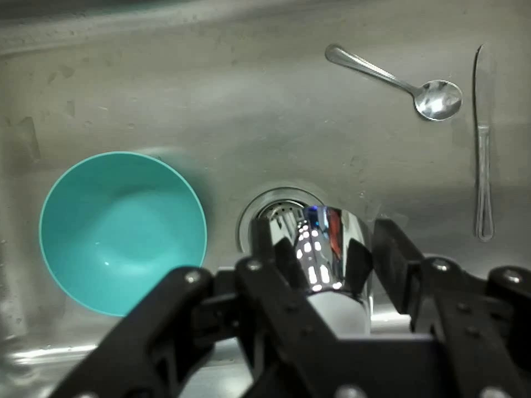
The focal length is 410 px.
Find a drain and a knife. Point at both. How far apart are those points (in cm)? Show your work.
Drain: pixel (281, 200), depth ~ 47.6 cm
Knife: pixel (483, 93), depth ~ 44.9 cm
Offset in the image plane ~ 25.1 cm
Depth offset = 47.6 - 44.9 = 2.7 cm
Straight-line distance = sqrt(offset in the image plane**2 + depth offset**2) = sqrt(25.1**2 + 2.7**2) = 25.2 cm
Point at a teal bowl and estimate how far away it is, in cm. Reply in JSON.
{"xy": [122, 217], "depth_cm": 46.7}
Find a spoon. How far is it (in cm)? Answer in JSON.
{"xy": [436, 95], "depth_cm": 45.0}
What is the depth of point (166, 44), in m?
0.45
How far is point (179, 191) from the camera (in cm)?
44.5
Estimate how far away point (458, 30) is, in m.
0.44
